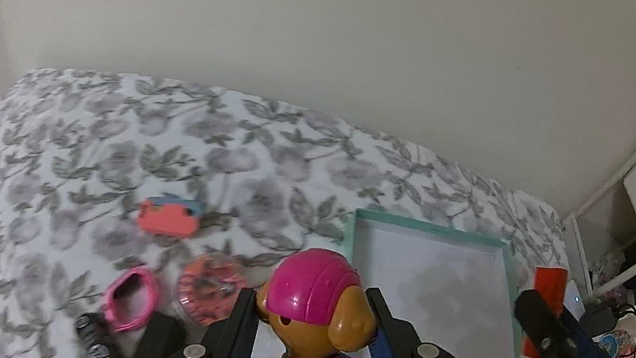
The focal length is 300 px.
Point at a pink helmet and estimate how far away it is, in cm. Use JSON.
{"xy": [307, 285], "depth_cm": 9.3}
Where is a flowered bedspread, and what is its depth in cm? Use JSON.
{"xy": [66, 231], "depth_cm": 26.7}
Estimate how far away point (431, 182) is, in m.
0.41
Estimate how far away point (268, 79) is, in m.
0.43
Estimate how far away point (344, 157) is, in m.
0.40
